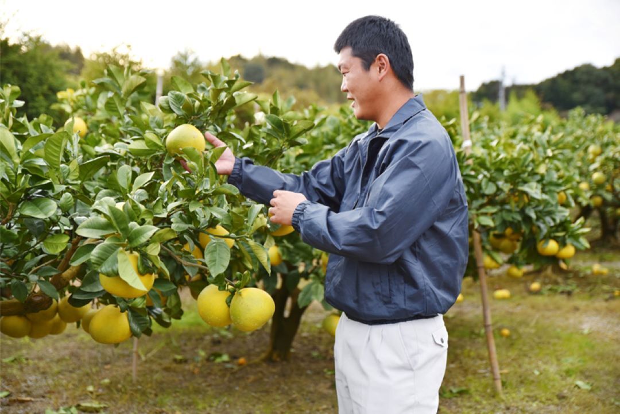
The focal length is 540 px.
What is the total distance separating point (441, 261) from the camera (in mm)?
1469

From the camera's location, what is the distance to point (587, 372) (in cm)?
331

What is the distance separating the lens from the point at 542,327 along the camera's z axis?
423cm

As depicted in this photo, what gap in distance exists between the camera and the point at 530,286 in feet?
18.3

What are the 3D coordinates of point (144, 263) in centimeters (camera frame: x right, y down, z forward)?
(-36, 12, 120)

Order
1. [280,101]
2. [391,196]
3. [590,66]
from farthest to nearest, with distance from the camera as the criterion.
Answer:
1. [590,66]
2. [280,101]
3. [391,196]

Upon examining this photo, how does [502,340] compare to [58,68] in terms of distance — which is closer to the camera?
[502,340]

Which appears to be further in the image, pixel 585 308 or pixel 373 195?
pixel 585 308

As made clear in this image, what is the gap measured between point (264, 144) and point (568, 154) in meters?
3.91

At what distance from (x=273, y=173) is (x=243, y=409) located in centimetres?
164

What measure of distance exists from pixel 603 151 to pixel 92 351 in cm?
547

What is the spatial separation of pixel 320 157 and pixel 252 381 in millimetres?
1394

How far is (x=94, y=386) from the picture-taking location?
3.05 m

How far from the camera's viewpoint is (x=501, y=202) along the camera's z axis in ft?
10.1

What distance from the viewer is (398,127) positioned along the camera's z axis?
1510mm

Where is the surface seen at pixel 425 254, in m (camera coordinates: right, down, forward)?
(0.30, 0.13, 1.44)

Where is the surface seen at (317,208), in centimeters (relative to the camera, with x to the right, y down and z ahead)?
(2, 0, 136)

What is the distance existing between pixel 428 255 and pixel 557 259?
226 cm

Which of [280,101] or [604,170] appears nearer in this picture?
[280,101]

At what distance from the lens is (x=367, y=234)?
4.17 ft

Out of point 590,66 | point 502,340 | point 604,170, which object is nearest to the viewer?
point 502,340

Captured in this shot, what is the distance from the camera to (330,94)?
1014 inches

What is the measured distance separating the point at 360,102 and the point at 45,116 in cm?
122
